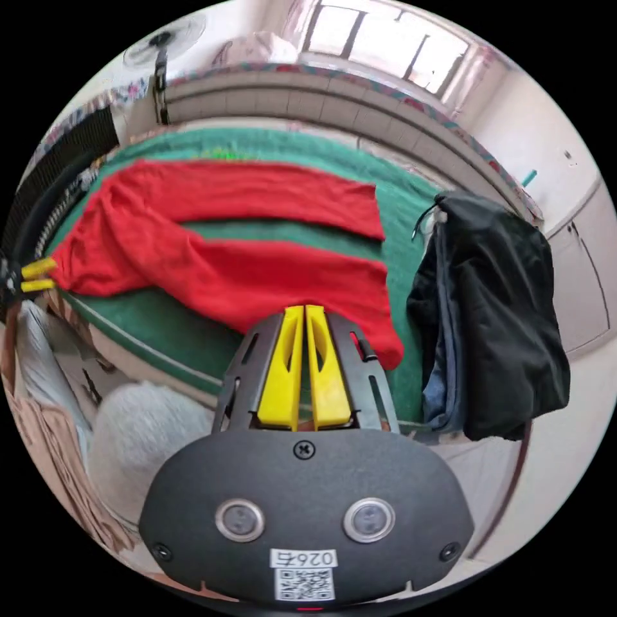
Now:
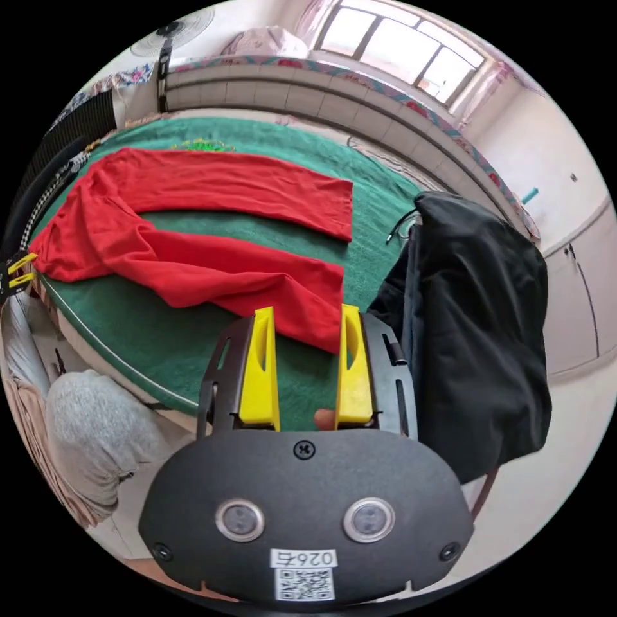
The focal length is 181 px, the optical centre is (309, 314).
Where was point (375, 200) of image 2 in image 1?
[395, 200]
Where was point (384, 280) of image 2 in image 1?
[416, 272]
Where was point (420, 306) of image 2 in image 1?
[453, 290]
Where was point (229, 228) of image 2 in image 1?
[278, 233]
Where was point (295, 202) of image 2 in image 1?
[331, 207]
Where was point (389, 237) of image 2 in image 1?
[414, 233]
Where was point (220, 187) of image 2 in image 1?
[258, 196]
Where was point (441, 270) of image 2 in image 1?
[468, 259]
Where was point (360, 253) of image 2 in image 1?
[393, 250]
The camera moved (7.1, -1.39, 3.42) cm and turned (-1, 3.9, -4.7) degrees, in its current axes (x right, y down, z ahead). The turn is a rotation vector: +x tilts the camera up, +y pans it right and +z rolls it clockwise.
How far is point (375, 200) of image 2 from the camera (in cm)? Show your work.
Match in image 1: (395, 200)
Lens distortion: too large to triangulate
Depth by eye ≈ 41.1 cm
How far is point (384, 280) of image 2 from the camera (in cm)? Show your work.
Match in image 1: (416, 272)
Lens distortion: too large to triangulate
Depth by eye ≈ 32.4 cm
